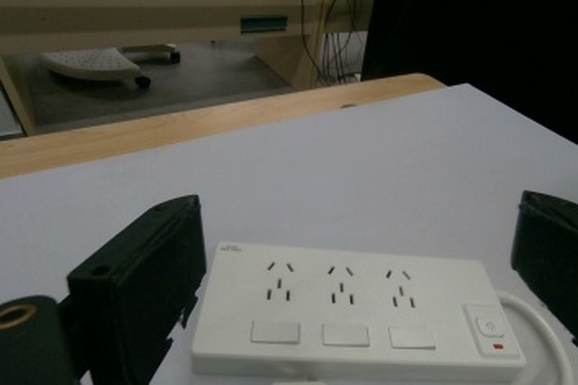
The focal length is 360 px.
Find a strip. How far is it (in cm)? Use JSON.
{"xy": [351, 312], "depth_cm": 23.8}
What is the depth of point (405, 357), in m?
0.22
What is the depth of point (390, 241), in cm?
32.6
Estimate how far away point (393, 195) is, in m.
0.38
